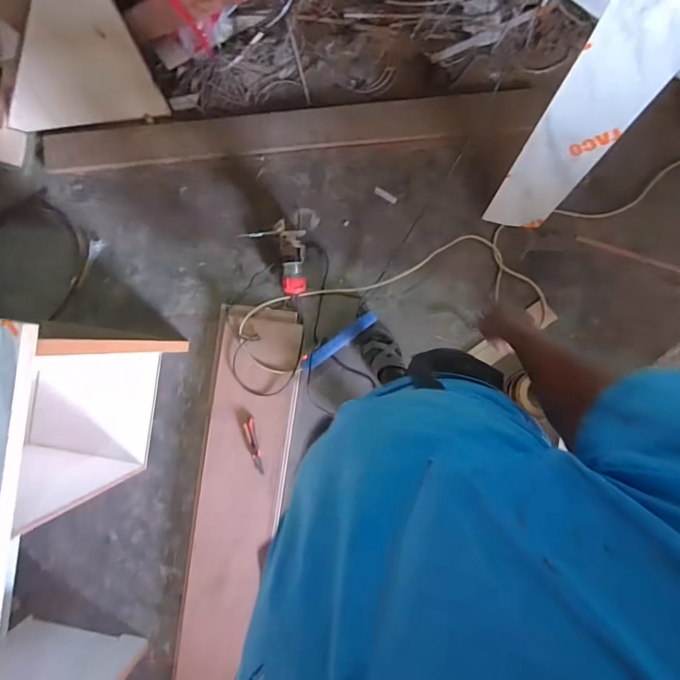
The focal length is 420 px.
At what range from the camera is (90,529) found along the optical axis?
1584mm

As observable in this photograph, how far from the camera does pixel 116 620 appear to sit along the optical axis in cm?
164.8

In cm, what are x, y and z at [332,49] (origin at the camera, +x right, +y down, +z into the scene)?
(-2.6, -101.0, 145.1)

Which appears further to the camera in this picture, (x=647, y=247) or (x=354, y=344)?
(x=647, y=247)

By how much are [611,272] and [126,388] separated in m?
1.684

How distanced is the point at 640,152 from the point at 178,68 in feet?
5.454

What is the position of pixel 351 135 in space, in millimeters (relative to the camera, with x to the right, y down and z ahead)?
(41, -752, 1537)

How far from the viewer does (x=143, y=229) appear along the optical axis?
4.900 feet

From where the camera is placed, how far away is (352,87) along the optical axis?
1463 mm

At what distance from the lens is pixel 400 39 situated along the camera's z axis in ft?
4.616

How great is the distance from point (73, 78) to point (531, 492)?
1854 millimetres

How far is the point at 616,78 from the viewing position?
85.9 centimetres

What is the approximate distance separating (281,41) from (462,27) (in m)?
0.618

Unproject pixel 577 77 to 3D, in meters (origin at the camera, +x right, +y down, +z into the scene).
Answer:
(0.496, -0.549, 0.873)

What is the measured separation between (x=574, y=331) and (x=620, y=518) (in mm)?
1417

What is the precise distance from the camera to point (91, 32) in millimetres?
1277

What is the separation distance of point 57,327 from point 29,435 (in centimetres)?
41.0

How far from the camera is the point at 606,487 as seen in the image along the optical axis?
0.209m

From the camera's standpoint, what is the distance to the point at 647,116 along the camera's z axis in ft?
4.608

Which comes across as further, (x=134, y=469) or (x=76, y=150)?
(x=76, y=150)

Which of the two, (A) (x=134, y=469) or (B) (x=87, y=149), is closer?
(A) (x=134, y=469)
